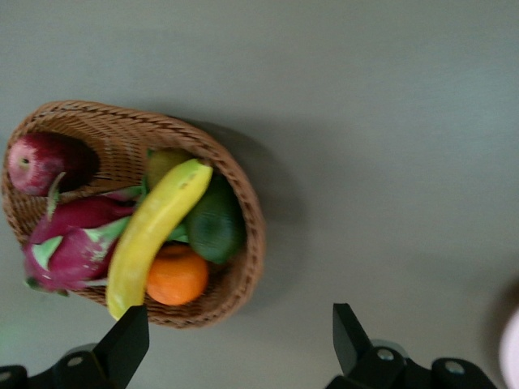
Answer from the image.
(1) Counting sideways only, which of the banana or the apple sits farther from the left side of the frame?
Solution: The banana
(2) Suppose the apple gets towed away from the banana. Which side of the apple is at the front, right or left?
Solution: Left
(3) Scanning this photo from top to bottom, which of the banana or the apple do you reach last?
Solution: The banana
